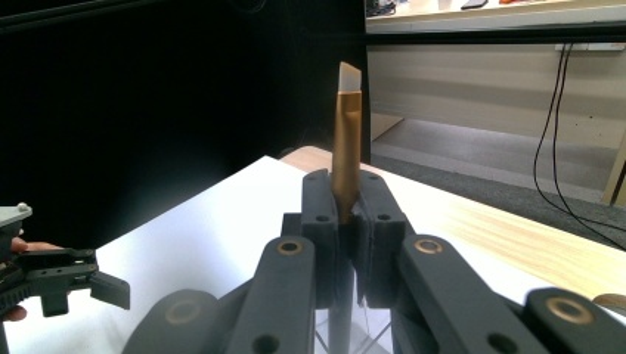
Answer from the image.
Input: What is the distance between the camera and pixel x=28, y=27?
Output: The camera is 72.8 cm from pixel x=28, y=27.
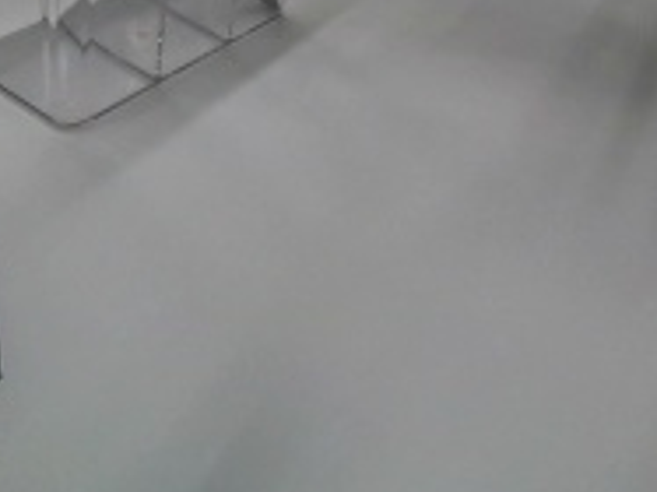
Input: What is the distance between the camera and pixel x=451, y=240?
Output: The camera is 24.8 cm from pixel x=451, y=240.
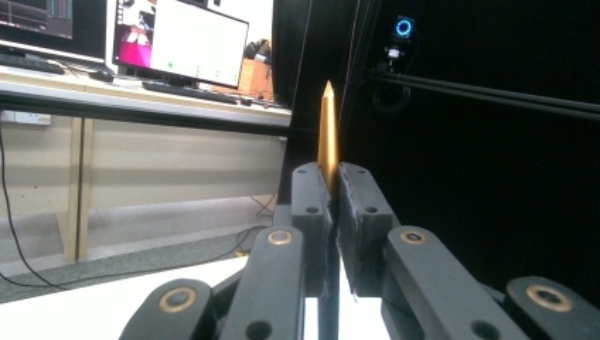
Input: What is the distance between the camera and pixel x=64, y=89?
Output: The camera is 102.8 cm from pixel x=64, y=89.
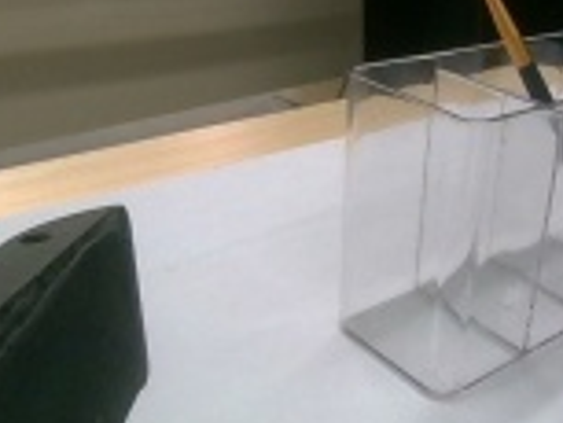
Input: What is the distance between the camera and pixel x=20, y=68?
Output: The camera is 154.0 cm from pixel x=20, y=68.
